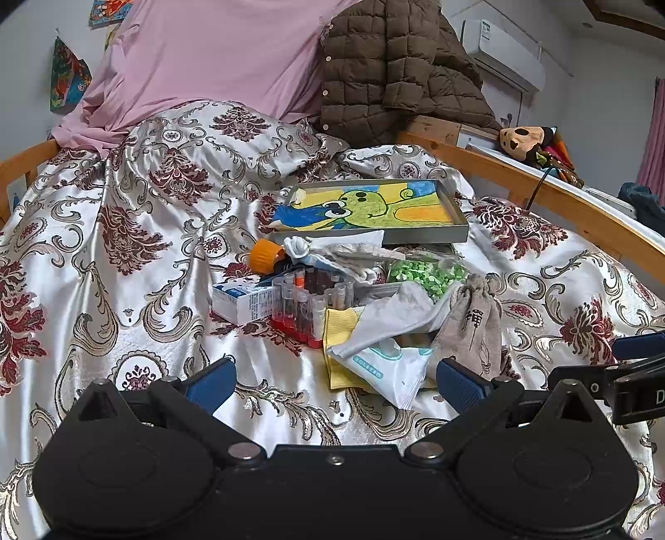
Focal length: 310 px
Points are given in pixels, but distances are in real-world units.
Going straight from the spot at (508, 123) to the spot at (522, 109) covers 9.2 in.
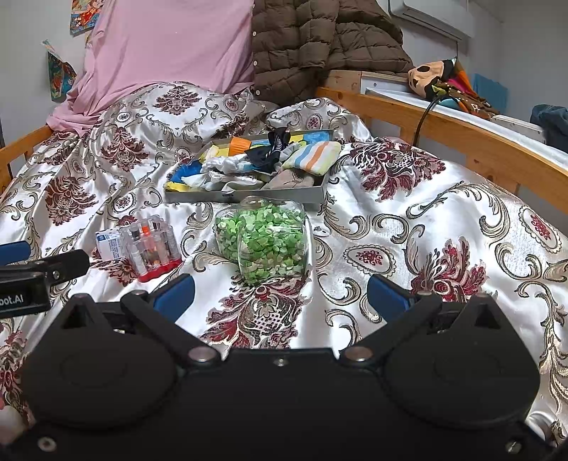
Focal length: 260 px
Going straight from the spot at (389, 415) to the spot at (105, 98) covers 56.2 in.
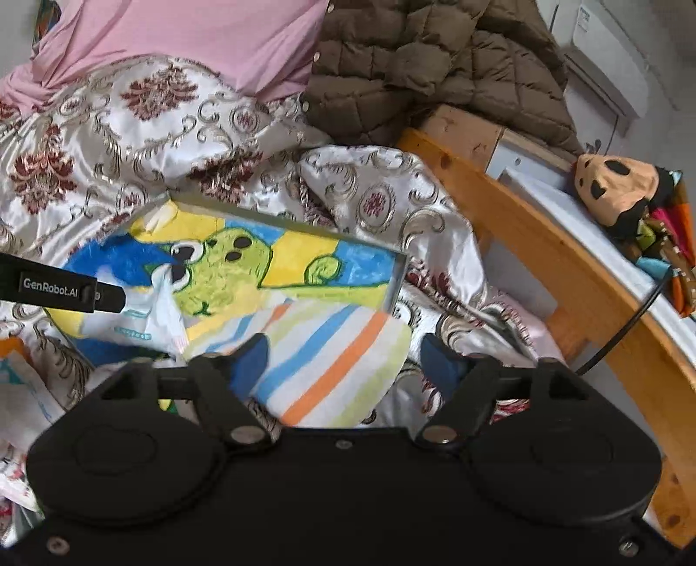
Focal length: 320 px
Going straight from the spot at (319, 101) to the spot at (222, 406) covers 27.2 in.
